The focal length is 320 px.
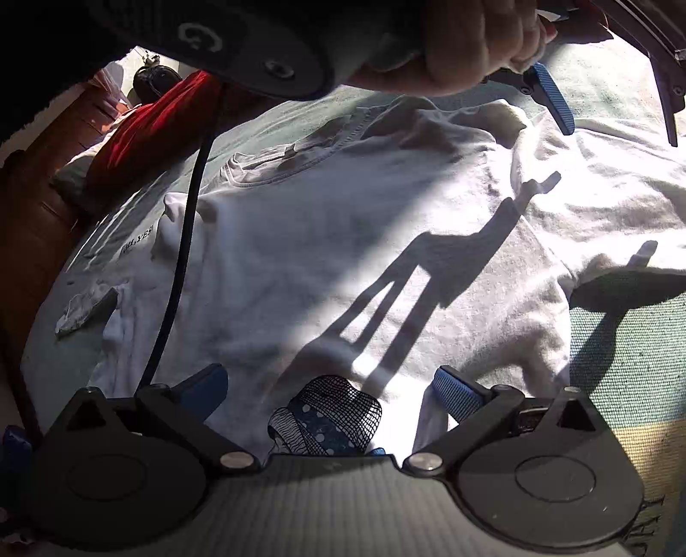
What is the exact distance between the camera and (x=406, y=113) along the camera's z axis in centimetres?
24.8

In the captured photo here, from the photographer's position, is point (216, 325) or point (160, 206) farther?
point (160, 206)

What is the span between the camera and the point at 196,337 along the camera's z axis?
231mm

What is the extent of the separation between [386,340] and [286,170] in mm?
211

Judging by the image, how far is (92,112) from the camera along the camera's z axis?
1138mm

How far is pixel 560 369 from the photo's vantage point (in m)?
0.109

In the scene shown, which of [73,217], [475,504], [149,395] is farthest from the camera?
[73,217]

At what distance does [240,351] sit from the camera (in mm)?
203

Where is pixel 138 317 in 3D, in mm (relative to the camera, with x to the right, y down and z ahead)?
(-217, 23, 306)

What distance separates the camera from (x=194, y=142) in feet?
2.240

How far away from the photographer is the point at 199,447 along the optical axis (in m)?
0.060

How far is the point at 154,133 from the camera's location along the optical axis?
2.366 feet

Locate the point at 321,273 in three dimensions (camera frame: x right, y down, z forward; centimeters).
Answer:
(-0.9, -1.4, 20.4)

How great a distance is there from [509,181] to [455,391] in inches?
5.50

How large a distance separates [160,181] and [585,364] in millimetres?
808

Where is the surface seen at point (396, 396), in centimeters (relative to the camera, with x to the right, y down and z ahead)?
(2.9, 4.7, 14.5)

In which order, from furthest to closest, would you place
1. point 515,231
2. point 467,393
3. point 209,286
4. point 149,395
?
point 209,286 > point 515,231 > point 467,393 > point 149,395

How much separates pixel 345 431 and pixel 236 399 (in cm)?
7.7

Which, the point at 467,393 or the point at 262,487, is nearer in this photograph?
the point at 262,487

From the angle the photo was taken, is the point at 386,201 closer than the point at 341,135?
Yes

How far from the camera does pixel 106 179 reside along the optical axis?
0.946 m

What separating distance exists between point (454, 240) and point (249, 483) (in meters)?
0.160

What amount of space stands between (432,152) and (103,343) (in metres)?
0.419
